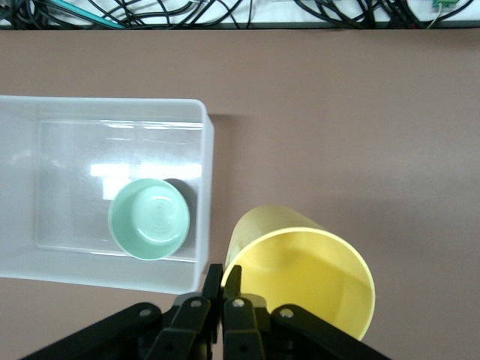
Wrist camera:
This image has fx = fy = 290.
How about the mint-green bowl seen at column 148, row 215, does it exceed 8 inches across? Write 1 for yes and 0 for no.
0

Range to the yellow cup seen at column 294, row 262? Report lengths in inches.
The depth is 8.5 inches.

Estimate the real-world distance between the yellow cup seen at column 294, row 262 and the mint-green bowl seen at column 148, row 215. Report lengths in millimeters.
I'd say 312 millimeters.

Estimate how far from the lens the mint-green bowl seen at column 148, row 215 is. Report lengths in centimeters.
Estimated at 46.4 centimeters.

